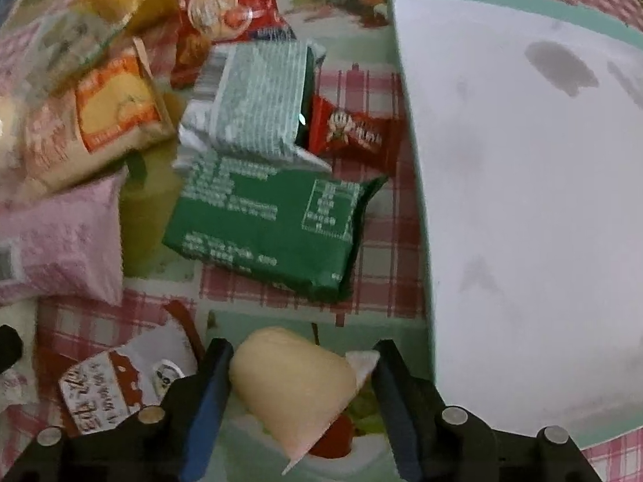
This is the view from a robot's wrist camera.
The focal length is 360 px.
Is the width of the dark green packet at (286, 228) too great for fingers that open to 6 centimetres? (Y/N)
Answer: N
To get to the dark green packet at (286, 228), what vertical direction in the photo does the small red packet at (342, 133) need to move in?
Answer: down
